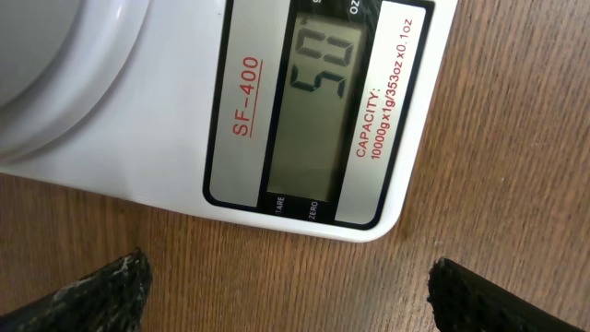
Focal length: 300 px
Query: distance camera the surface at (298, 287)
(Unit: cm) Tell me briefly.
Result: From the lens, the surface at (298, 287) is about 12.0 centimeters away.
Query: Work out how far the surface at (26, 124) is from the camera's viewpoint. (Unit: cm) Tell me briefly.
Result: The camera is separated from the surface at (26, 124) by 7.7 centimeters.
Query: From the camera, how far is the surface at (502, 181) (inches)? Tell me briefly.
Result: Looking through the camera, the surface at (502, 181) is about 4.0 inches away.
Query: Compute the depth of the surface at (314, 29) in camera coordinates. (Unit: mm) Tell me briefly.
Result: The camera is separated from the surface at (314, 29) by 83 millimeters.
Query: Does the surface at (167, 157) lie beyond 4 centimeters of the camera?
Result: yes
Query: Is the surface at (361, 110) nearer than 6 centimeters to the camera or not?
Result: no
